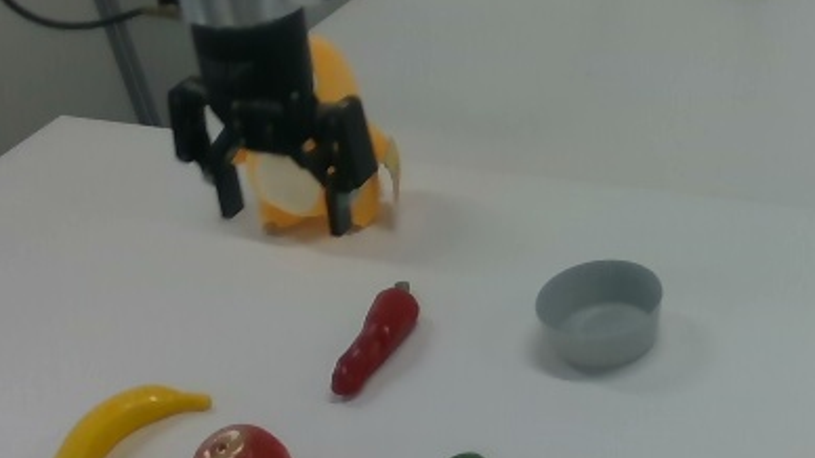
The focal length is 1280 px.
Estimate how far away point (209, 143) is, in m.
0.940
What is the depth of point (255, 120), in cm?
88.8
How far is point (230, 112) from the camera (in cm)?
89.2
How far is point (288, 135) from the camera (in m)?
0.879
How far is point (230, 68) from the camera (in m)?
0.839
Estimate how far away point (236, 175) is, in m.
0.947
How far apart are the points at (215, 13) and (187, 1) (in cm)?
2.0
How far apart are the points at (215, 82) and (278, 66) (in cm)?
4.5
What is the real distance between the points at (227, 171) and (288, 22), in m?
0.145
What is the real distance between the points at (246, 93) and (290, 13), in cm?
6.4
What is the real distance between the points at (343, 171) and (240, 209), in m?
0.122
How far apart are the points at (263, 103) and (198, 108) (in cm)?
6.3
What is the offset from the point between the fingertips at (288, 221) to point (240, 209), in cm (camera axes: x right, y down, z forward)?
-4.0, -1.0, 1.7
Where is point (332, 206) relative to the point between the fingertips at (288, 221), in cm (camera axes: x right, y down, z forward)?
4.0, -1.0, -3.8
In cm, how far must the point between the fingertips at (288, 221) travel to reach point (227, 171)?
5.8
